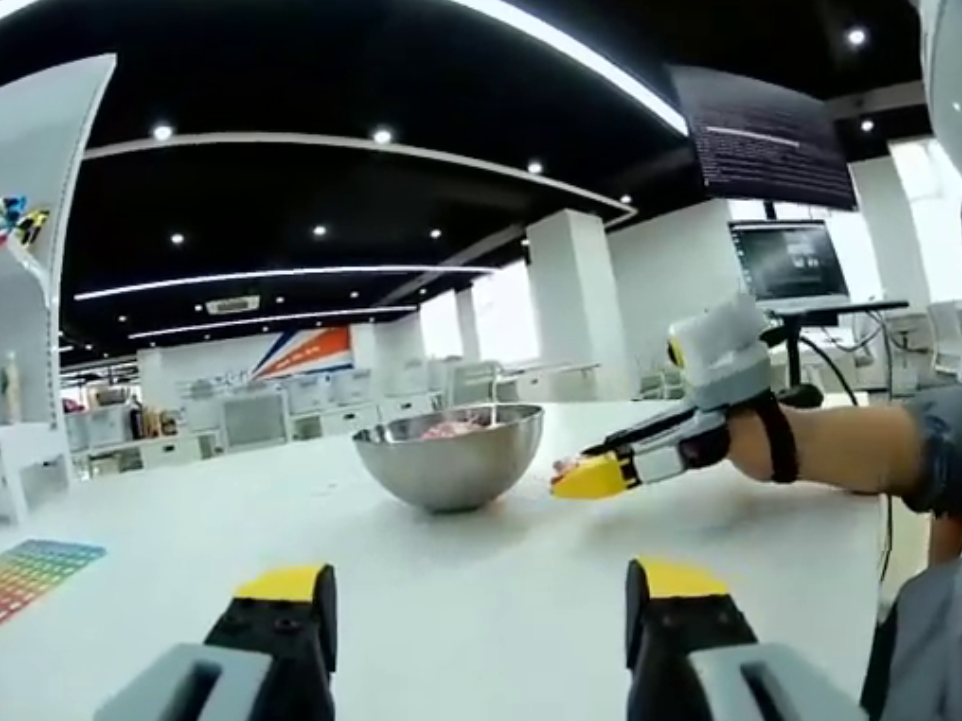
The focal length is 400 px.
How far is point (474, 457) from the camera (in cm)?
32.7
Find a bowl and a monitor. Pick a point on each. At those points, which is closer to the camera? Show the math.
Bowl: pixel (436, 474), depth: about 32.8 cm
Monitor: pixel (790, 260), depth: about 76.0 cm
Comparison: 32.8 < 76.0
Answer: bowl
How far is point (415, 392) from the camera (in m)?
2.798
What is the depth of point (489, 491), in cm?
35.6
